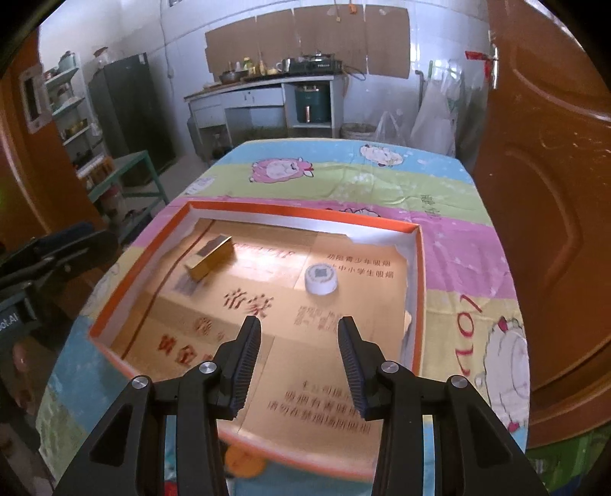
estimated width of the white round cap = 1.2 in
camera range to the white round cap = 8.2 in
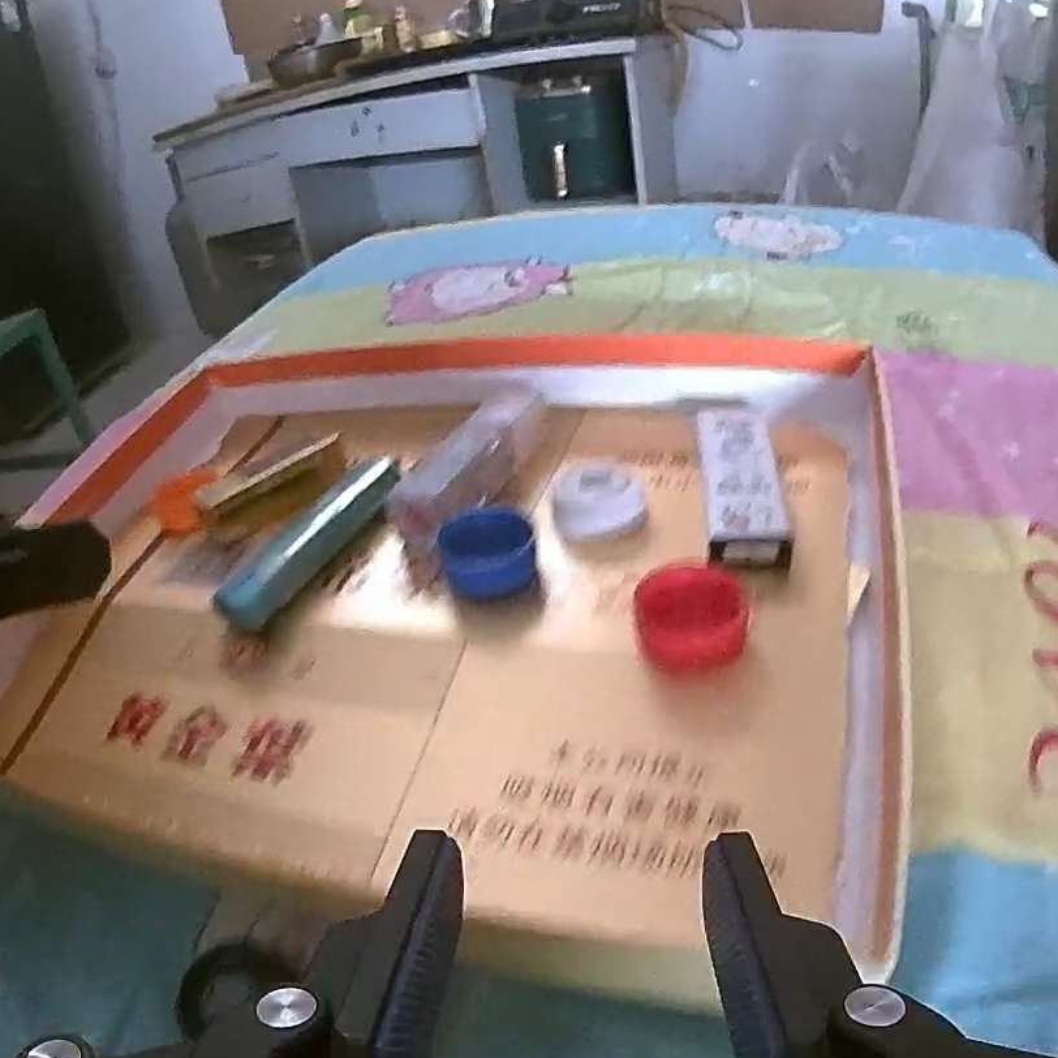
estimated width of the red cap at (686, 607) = 1.2 in
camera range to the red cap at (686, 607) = 8.3 in
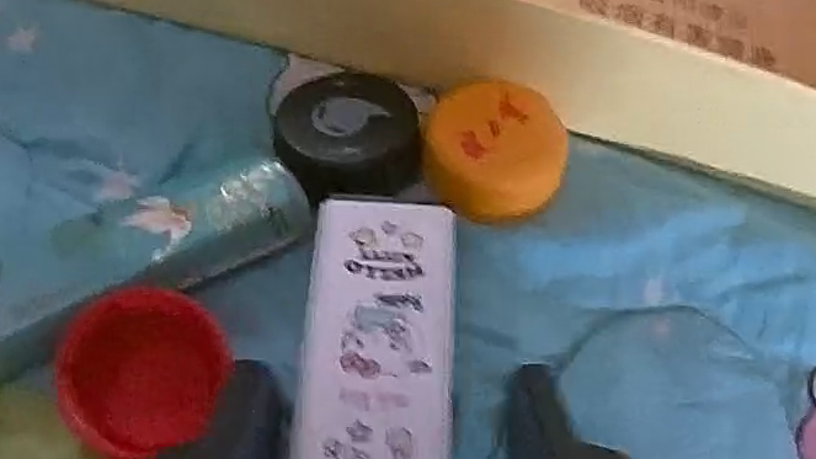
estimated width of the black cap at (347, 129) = 1.1 in
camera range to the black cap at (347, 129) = 5.8 in
